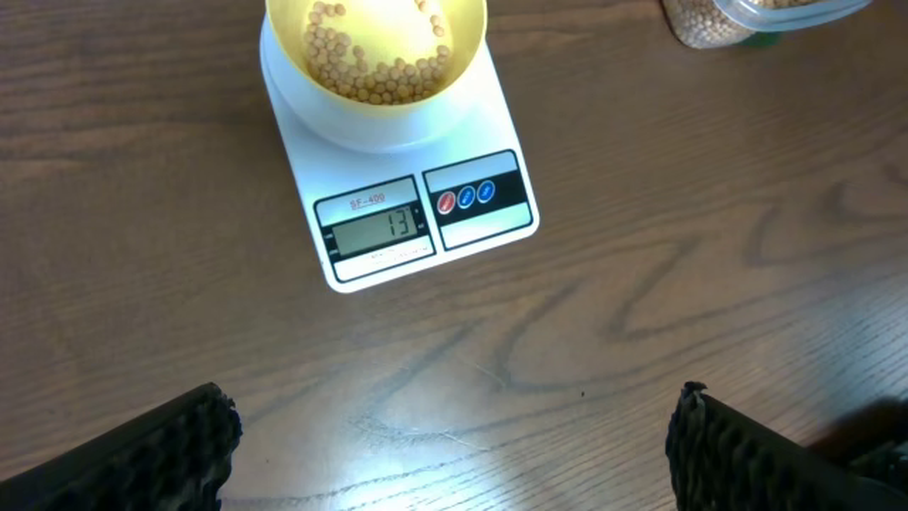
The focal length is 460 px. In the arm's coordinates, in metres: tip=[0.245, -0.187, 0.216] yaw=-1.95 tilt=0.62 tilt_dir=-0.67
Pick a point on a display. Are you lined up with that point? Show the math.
Display: pixel (376, 229)
Spot straight below the gripper: (386, 348)
Error right in the picture ≈ -0.010 m
Error up in the picture ≈ 0.078 m
Picture right, in the arm's axes = (cos(yaw), sin(yaw)) = (cos(-1.95), sin(-1.95)) = (-0.370, -0.929)
Picture up, in the arm's axes = (-sin(yaw), cos(yaw)) = (0.929, -0.370)
Move = error right × picture right + error up × picture up = -0.010 × (-0.370, -0.929) + 0.078 × (0.929, -0.370) = (0.076, -0.020) m
New position = tip + move = (0.245, -0.187) + (0.076, -0.020) = (0.321, -0.207) m
Distance to move = √(0.076² + (-0.020)²) = 0.079 m
Lined up (within 0.02 m)? 0.079 ≥ 0.02, so no
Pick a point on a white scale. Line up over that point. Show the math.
White scale: pixel (427, 205)
Spot straight below the gripper: (386, 348)
Error right in the picture ≈ 0.023 m
Error up in the picture ≈ 0.095 m
Picture right, in the arm's axes = (cos(yaw), sin(yaw)) = (cos(-1.95), sin(-1.95)) = (-0.370, -0.929)
Picture up, in the arm's axes = (-sin(yaw), cos(yaw)) = (0.929, -0.370)
Move = error right × picture right + error up × picture up = 0.023 × (-0.370, -0.929) + 0.095 × (0.929, -0.370) = (0.080, -0.057) m
New position = tip + move = (0.245, -0.187) + (0.080, -0.057) = (0.325, -0.244) m
Distance to move = √(0.080² + (-0.057)²) = 0.098 m
Lined up to begin with (within 0.02 m)? 0.098 ≥ 0.02, so no
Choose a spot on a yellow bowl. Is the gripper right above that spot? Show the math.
Yellow bowl: pixel (373, 22)
Spot straight below the gripper: (386, 348)
Error right in the picture ≈ -0.018 m
Error up in the picture ≈ 0.205 m
Picture right, in the arm's axes = (cos(yaw), sin(yaw)) = (cos(-1.95), sin(-1.95)) = (-0.370, -0.929)
Picture up, in the arm's axes = (-sin(yaw), cos(yaw)) = (0.929, -0.370)
Move = error right × picture right + error up × picture up = -0.018 × (-0.370, -0.929) + 0.205 × (0.929, -0.370) = (0.197, -0.059) m
New position = tip + move = (0.245, -0.187) + (0.197, -0.059) = (0.442, -0.246) m
Distance to move = √(0.197² + (-0.059)²) = 0.206 m
Lined up (within 0.02 m)? 0.206 ≥ 0.02, so no
